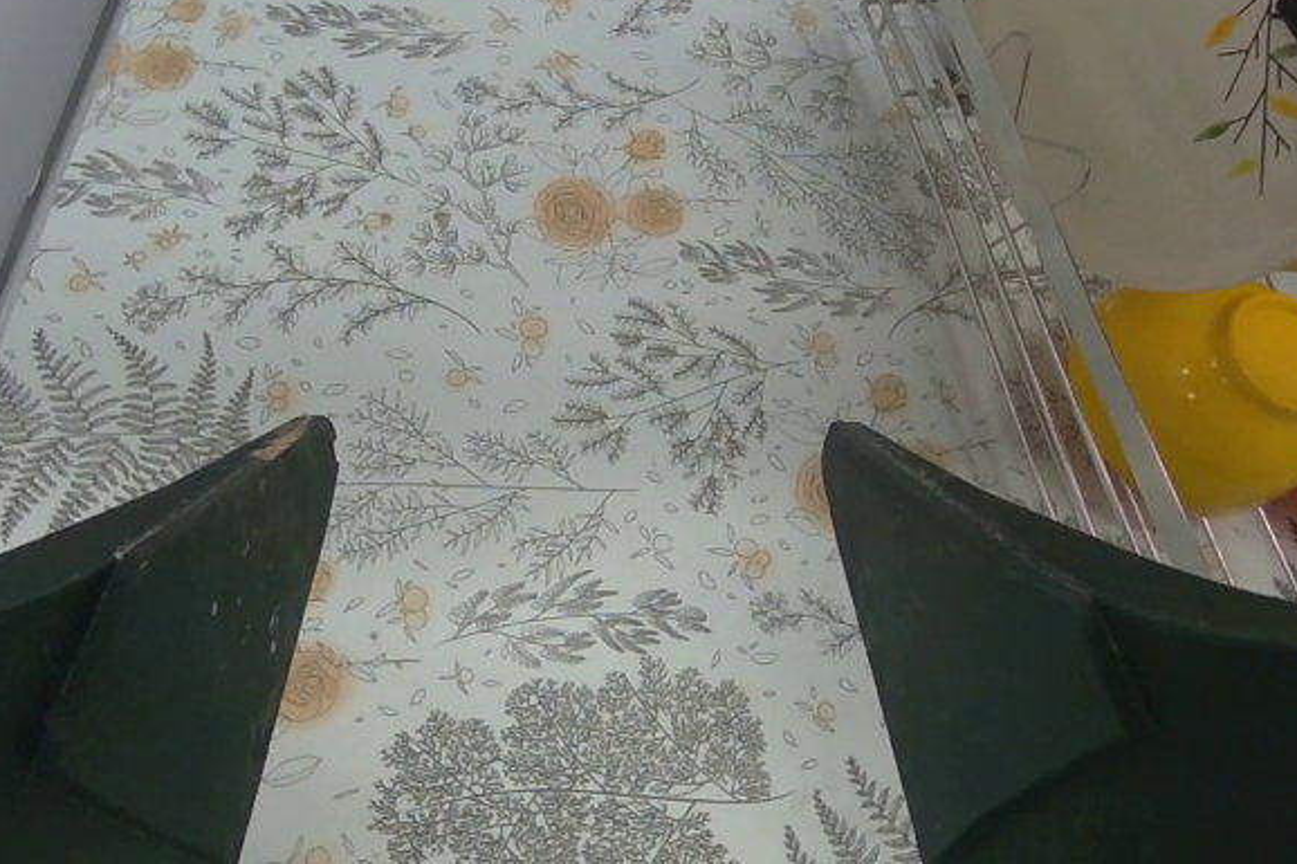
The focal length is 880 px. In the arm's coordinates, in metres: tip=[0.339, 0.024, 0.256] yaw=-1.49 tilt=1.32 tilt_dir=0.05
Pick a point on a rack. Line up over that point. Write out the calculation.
Rack: at (1031, 297)
Where the gripper would land: (512, 618)
Offset right in the picture ≈ 0.243 m
Offset up in the picture ≈ 0.148 m
Picture right, in the arm's axes = (cos(yaw), sin(yaw)) = (cos(-1.49), sin(-1.49)) = (0.081, -0.997)
Picture up, in the arm's axes = (-sin(yaw), cos(yaw)) = (0.997, 0.081)
Move = offset right · picture right + offset up · picture up = 0.243 · (0.081, -0.997) + 0.148 · (0.997, 0.081) = (0.167, -0.230) m
New position = tip + move = (0.339, 0.024) + (0.167, -0.230) = (0.506, -0.206) m
Distance to move = √(0.167² + (-0.230)²) = 0.284 m
Lined up to begin with (within 0.02 m)? 0.284 ≥ 0.02, so no
